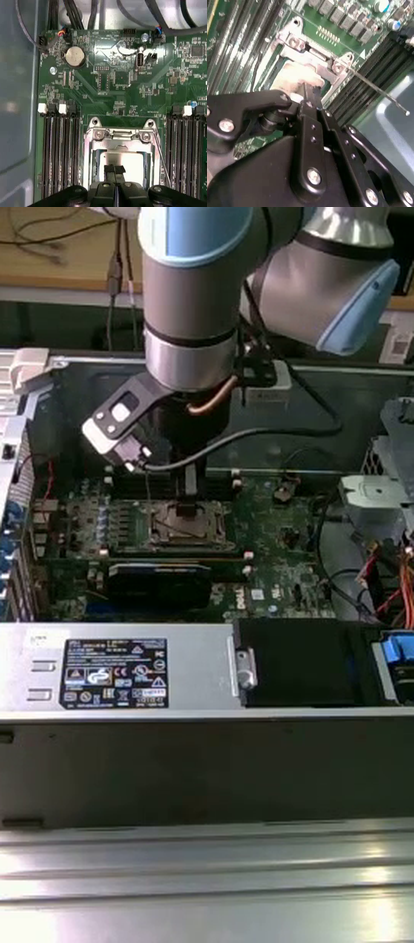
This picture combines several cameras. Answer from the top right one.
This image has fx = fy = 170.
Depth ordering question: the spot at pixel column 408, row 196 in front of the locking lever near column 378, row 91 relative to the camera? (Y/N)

Y.

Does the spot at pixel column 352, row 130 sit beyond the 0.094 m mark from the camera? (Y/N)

Y.

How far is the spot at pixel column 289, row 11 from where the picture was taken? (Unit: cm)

Its depth is about 13.0 cm.

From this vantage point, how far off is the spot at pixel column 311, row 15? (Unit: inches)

Around 5.2 in.

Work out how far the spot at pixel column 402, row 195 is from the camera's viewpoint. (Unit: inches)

Roughly 3.3 in from the viewpoint.

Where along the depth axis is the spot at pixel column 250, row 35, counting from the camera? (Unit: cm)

I'd say 13.4 cm.

